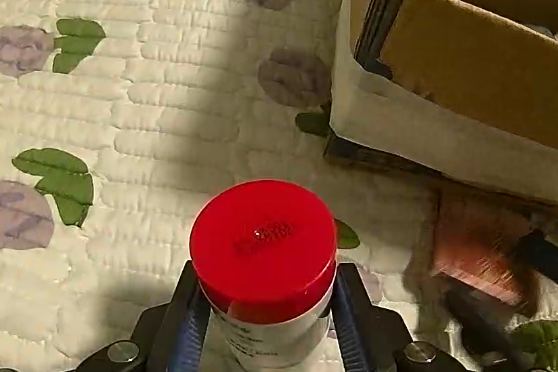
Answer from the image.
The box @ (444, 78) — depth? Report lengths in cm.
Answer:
13.8
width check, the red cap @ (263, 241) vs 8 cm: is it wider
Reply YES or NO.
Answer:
NO.
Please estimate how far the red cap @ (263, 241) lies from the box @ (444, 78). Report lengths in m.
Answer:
0.092
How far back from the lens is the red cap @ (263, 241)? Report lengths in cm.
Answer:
9.6
